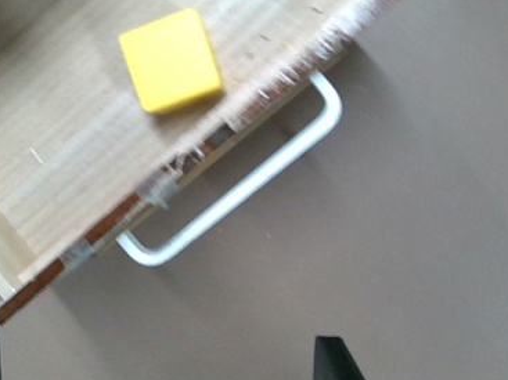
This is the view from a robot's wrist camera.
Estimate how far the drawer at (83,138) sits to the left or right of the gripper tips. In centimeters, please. left by 6.7 centimeters
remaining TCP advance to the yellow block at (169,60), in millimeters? 165 millimeters
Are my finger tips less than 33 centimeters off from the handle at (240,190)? yes
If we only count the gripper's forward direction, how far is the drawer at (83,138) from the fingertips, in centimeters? 22.0 centimeters
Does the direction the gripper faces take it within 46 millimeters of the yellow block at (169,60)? no
